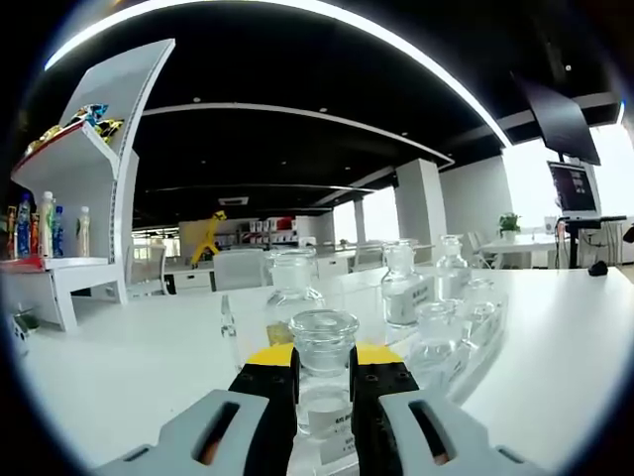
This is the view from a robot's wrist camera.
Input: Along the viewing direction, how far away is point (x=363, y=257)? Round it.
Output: ~263 cm
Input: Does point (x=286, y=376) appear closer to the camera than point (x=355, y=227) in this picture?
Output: yep
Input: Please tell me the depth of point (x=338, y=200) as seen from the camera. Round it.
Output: ~537 cm
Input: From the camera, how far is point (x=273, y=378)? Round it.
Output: ~7 cm
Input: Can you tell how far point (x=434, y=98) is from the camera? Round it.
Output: ~221 cm
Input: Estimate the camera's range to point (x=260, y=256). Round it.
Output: ~94 cm
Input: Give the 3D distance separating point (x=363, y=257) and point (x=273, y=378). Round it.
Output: ~261 cm
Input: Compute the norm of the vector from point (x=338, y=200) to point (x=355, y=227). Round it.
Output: ~82 cm
